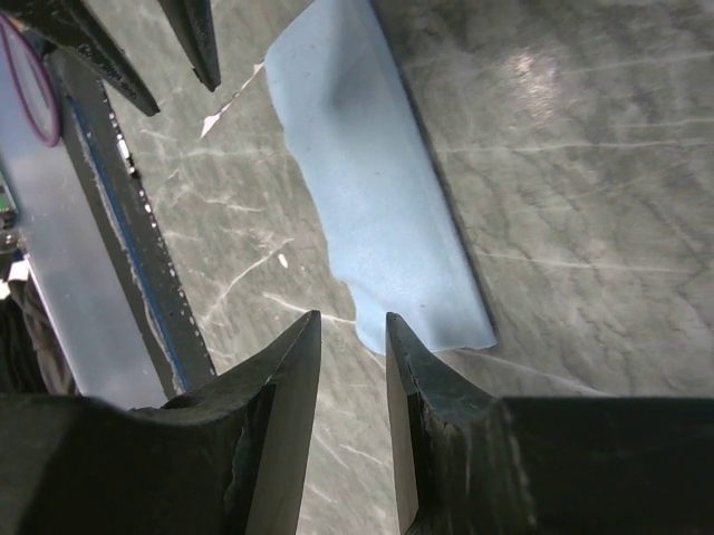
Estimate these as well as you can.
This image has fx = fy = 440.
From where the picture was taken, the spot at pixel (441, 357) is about 0.174 m away.
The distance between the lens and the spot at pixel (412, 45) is 0.145 m.
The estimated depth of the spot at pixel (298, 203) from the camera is 0.207 m.
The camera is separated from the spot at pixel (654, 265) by 0.116 m.
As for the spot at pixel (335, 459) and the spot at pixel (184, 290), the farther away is the spot at pixel (184, 290).
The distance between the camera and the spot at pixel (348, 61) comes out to 0.164 m.
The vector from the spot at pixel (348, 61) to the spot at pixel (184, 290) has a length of 0.225 m.
